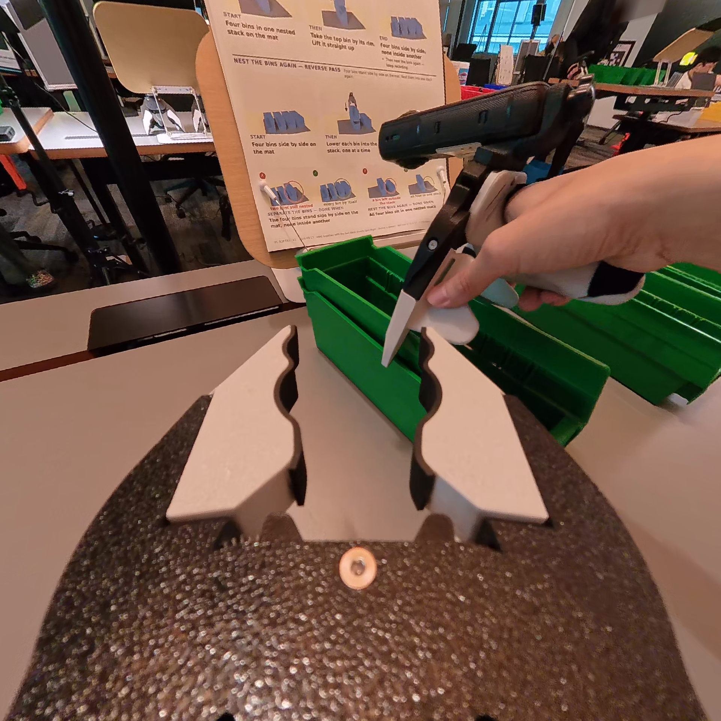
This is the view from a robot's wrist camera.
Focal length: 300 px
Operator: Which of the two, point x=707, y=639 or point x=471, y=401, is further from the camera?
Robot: point x=707, y=639
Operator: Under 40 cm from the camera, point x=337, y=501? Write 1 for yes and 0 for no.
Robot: 1
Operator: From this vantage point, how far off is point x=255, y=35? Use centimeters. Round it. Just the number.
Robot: 31
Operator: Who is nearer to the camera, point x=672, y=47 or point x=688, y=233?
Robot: point x=688, y=233
